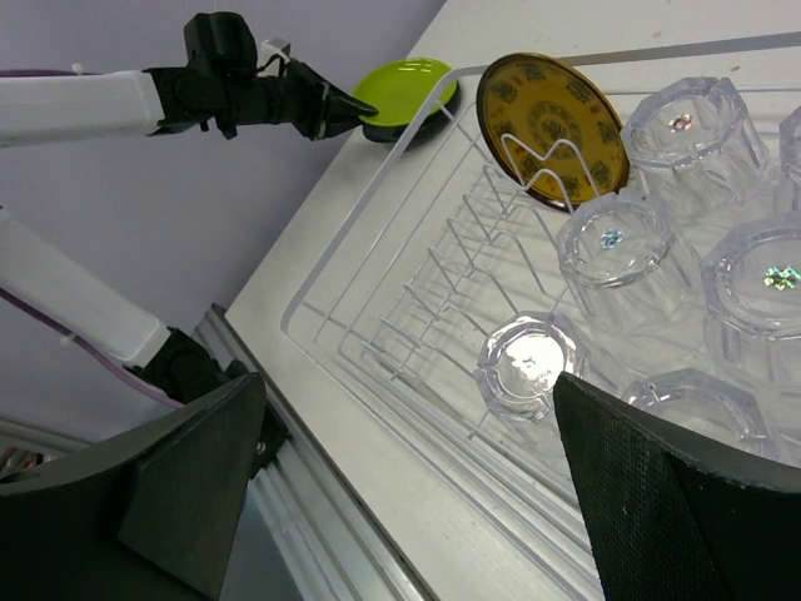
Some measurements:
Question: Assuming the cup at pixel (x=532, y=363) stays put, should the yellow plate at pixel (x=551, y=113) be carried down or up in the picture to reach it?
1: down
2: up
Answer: 1

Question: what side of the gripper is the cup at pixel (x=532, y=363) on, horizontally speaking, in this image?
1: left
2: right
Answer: 2

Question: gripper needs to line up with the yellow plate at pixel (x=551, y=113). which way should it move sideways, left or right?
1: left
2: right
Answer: 2

